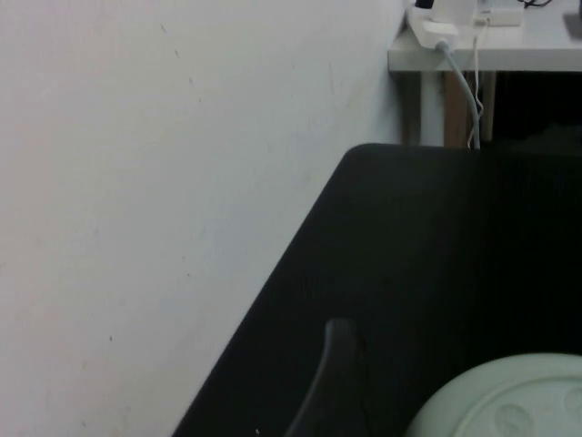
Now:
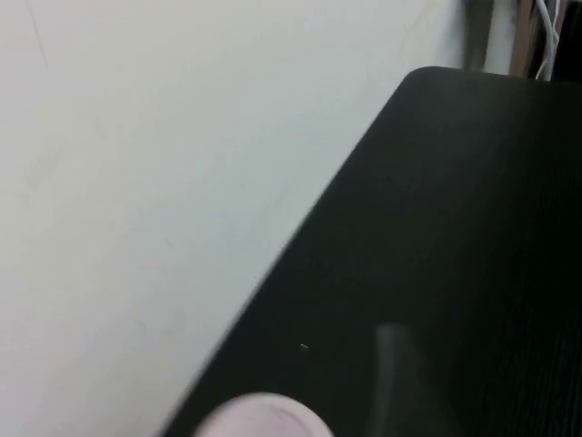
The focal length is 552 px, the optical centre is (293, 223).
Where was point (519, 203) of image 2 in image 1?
[461, 263]
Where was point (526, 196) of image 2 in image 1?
[467, 255]
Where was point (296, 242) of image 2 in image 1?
[250, 320]
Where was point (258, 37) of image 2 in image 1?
[193, 129]
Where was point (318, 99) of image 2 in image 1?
[260, 180]
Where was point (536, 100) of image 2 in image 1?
[468, 164]
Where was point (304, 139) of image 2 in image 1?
[249, 219]
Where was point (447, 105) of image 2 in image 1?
[387, 174]
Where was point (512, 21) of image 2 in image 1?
[440, 93]
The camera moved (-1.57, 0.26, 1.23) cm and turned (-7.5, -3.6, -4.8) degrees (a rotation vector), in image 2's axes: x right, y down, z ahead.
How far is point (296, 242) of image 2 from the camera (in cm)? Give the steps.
Match in image 1: (250, 320)
Lens distortion: small
Corrected for the turn = (250, 320) rotated by (7.5, 3.6, 4.8) degrees = (280, 244)
Parallax in x = 280 - 296 = -16 px
Pixels from centre = 280 - 293 = -13 px
Depth = (focal length × move right - pixels from centre × move ahead) / parallax = (552 × (-1.57) - (-13) × 1.23) / (-16) = (-866.64 - (-15.99)) / (-16) = -850.65 / (-16) = 53.2 cm
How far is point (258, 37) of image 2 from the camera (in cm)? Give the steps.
Match in image 1: (193, 129)
Lens distortion: small
Corrected for the turn = (193, 129) rotated by (7.5, 3.6, 4.8) degrees = (237, 47)
Parallax in x = 237 - 258 = -21 px
Pixels from centre = 237 - 293 = -56 px
Depth = (focal length × move right - pixels from centre × move ahead) / parallax = (552 × (-1.57) - (-56) × 1.23) / (-21) = (-866.64 - (-68.88)) / (-21) = -797.76 / (-21) = 38.0 cm
